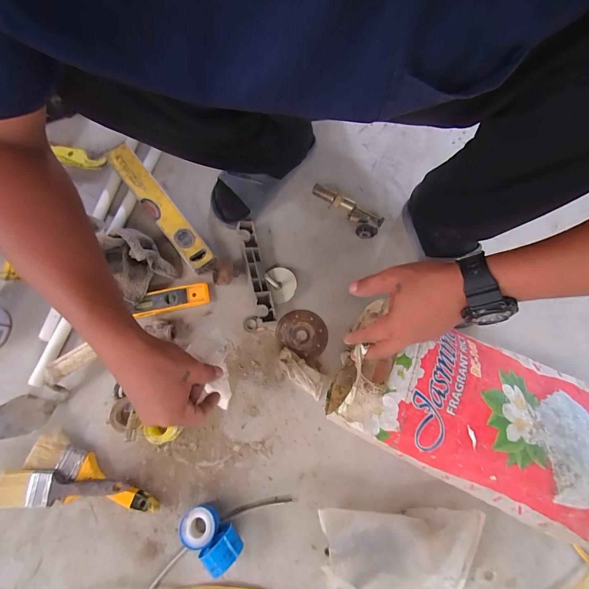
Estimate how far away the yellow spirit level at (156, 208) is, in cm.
58.8
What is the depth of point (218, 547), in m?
0.429
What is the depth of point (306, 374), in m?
0.523
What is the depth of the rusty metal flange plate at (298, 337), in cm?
55.2
